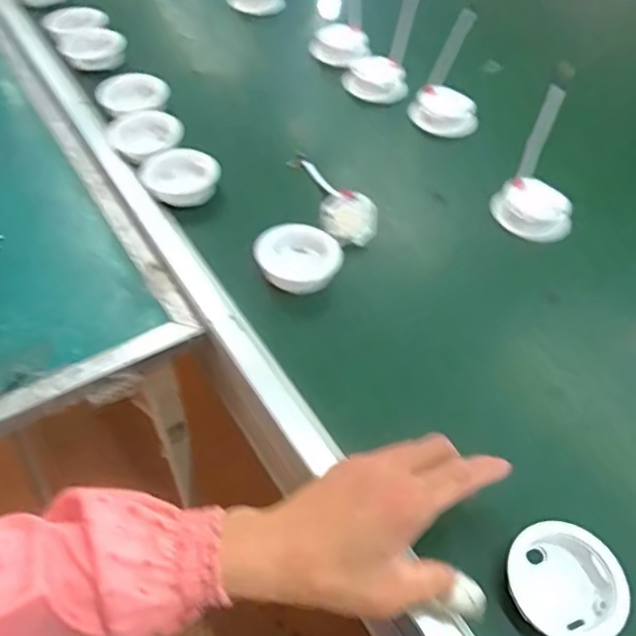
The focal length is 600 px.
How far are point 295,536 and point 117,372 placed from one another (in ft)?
0.80

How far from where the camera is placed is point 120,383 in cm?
51.2

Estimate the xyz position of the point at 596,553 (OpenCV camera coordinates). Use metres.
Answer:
(0.177, 0.150, 0.380)

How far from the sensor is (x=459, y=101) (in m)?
0.71

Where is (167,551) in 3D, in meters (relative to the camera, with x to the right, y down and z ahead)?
(-0.080, 0.124, 0.308)

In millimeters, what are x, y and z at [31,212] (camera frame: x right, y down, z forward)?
(-292, -108, 603)

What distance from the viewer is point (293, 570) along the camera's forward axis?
1.011ft

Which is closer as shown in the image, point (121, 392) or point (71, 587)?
point (71, 587)

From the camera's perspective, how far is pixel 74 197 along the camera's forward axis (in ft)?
2.03

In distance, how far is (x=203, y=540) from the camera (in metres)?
0.32

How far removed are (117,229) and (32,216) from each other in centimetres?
9.1

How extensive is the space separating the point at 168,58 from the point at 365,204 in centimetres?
57.4

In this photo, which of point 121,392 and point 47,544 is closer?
point 47,544

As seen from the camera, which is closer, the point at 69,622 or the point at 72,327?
the point at 69,622

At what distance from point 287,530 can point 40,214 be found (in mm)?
446

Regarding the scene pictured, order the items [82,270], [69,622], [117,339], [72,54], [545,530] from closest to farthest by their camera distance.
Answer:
[69,622] → [545,530] → [117,339] → [82,270] → [72,54]

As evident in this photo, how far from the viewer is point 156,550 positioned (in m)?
0.31

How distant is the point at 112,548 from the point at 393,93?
0.64 m

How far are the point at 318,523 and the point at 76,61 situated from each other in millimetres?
675

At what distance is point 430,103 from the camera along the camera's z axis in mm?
724

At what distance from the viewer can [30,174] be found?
641 mm

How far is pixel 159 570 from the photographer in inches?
11.92

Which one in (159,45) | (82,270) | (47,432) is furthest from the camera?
(159,45)
